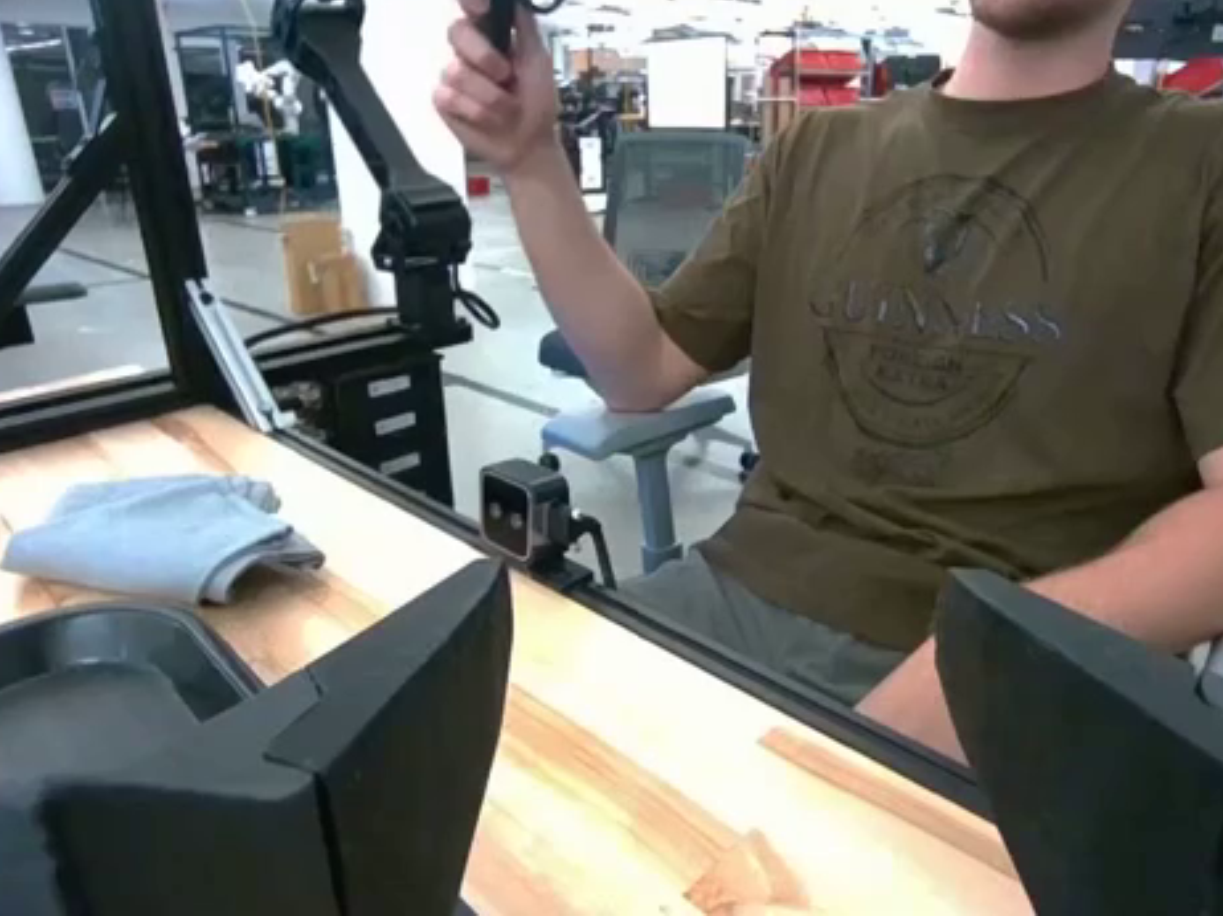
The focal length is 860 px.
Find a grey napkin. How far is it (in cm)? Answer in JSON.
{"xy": [165, 536], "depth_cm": 44.8}
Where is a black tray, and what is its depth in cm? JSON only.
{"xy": [64, 692], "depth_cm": 37.2}
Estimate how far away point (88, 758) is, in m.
0.336
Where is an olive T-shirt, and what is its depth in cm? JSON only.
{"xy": [970, 271], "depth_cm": 56.9}
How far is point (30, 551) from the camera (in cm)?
45.3
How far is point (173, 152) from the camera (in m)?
0.692
